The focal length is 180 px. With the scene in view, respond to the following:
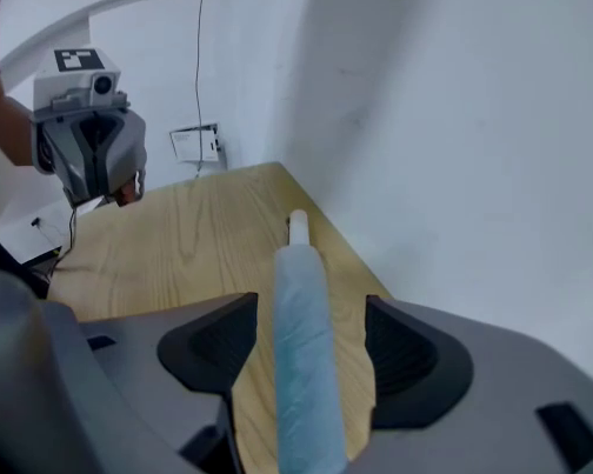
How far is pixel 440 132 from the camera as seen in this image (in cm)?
10.9

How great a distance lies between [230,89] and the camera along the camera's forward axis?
684mm

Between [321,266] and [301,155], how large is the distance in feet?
0.78

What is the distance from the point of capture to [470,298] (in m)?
0.14

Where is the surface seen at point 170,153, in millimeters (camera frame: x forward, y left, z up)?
(868, 760, 462)

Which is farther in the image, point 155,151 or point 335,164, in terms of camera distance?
point 155,151

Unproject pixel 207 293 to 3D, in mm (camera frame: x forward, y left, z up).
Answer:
(242, 126, -82)

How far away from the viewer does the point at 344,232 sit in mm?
311

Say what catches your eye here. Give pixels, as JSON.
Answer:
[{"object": "umbrella", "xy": [304, 359]}, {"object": "white wall", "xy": [491, 125]}]

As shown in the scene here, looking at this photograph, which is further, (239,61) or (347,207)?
(239,61)

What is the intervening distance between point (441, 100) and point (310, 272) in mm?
236

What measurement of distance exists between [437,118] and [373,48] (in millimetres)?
109

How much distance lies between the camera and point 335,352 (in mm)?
203

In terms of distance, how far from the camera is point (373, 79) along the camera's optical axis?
0.14 metres

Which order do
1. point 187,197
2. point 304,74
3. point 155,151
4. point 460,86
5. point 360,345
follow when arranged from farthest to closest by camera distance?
point 155,151 → point 187,197 → point 304,74 → point 360,345 → point 460,86

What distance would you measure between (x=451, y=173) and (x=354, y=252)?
0.20 m

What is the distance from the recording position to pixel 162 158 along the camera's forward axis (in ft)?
2.87

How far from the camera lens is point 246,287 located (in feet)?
0.83
